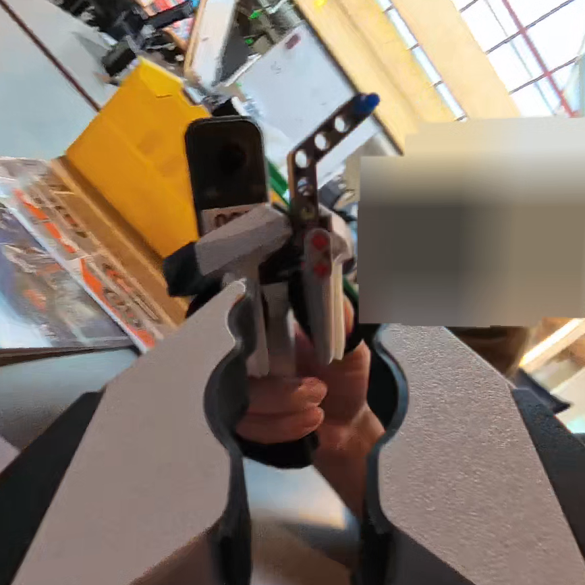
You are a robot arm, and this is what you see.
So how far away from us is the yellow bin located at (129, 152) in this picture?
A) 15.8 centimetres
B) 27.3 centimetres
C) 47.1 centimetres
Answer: C)
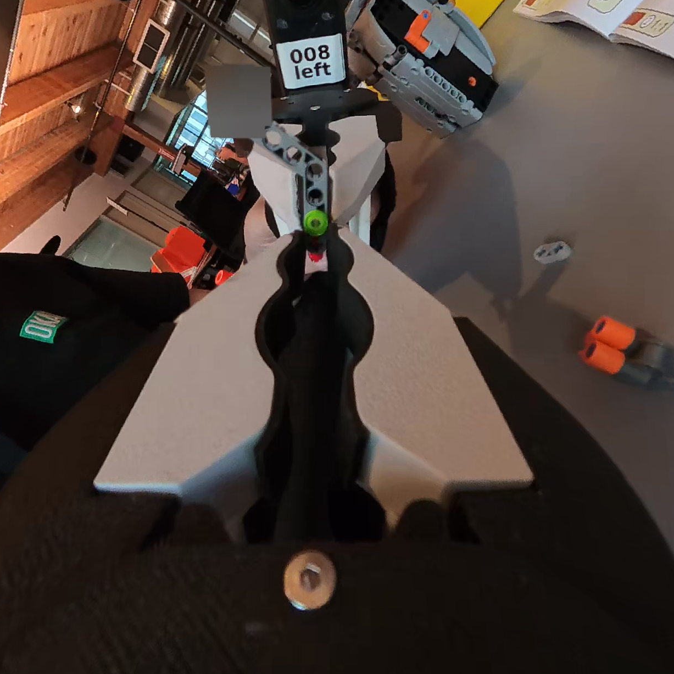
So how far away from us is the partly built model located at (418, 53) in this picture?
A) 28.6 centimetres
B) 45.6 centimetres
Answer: A)
